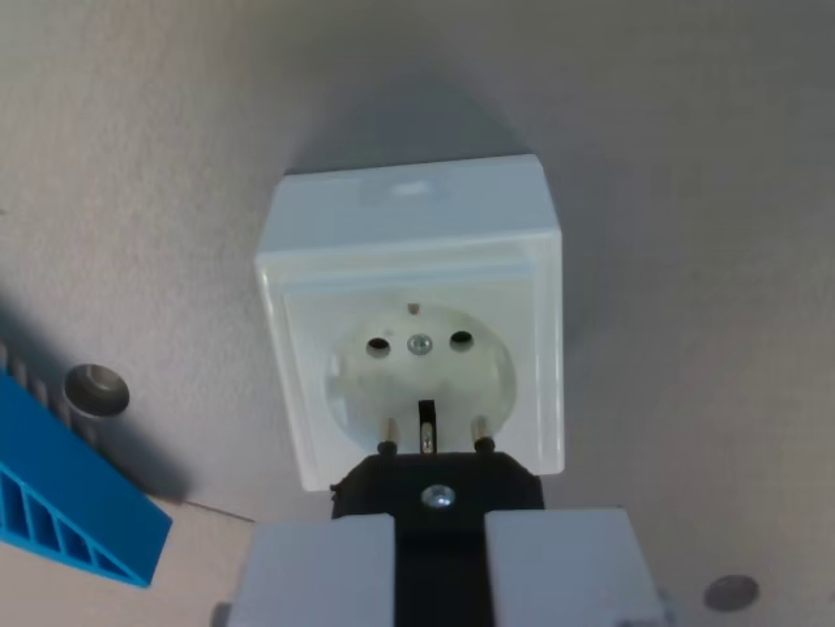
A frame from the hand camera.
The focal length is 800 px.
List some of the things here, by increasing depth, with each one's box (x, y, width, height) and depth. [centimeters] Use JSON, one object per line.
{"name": "white power socket", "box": [256, 155, 308, 335], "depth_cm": 15.4}
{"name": "blue plastic part", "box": [0, 371, 171, 216], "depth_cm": 20.8}

